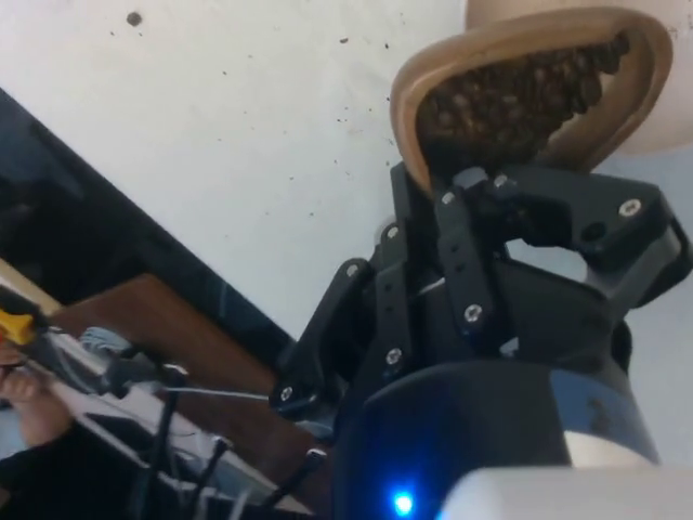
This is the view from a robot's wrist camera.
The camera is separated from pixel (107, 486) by 2394mm.
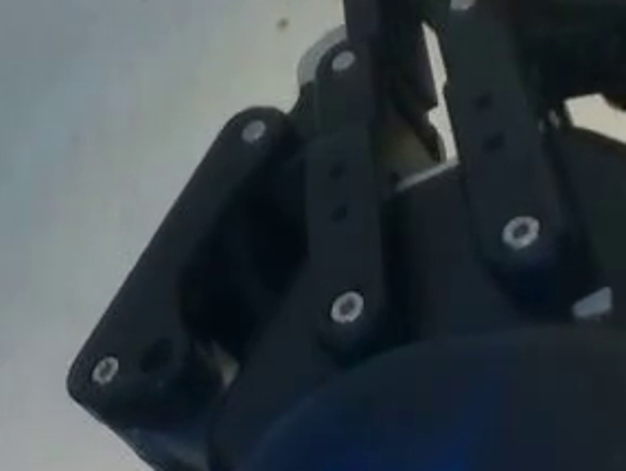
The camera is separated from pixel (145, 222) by 378mm.
